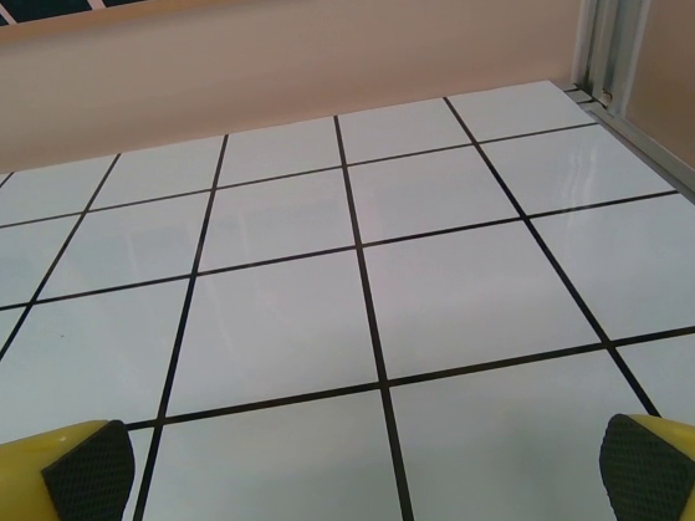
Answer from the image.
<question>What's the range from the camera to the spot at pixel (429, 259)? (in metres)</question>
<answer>0.276 m</answer>
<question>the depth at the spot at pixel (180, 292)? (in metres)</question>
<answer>0.284 m</answer>
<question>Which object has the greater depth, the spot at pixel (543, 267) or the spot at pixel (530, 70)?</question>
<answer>the spot at pixel (530, 70)</answer>
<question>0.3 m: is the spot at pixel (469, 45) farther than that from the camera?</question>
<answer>yes</answer>
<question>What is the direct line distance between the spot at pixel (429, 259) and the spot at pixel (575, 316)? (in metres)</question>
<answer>0.082 m</answer>
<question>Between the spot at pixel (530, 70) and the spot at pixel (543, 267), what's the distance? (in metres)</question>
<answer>0.287 m</answer>
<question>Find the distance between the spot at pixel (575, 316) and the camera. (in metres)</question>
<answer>0.229 m</answer>
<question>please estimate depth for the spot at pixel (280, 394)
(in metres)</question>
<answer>0.219 m</answer>
